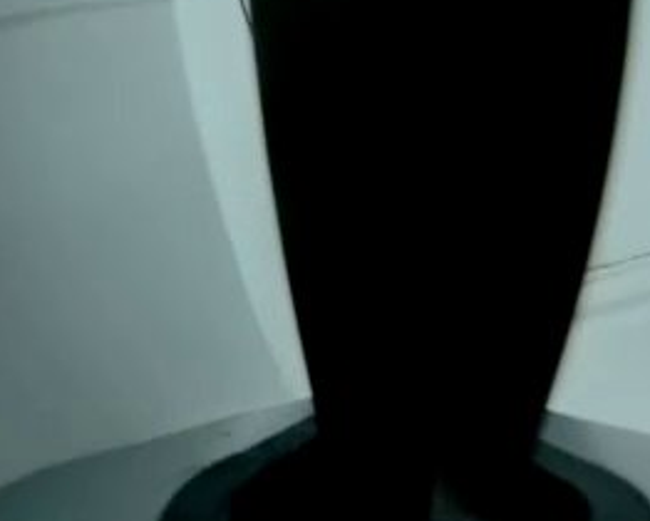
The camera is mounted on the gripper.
depth of point (648, 341)	104.5 cm
viewer distance to point (636, 212)	85.6 cm
point (636, 187) z-depth	79.8 cm
farther item, point (648, 50) vs point (618, 323)	Point (618, 323)
true distance point (618, 323) to point (638, 360)	15.2 cm
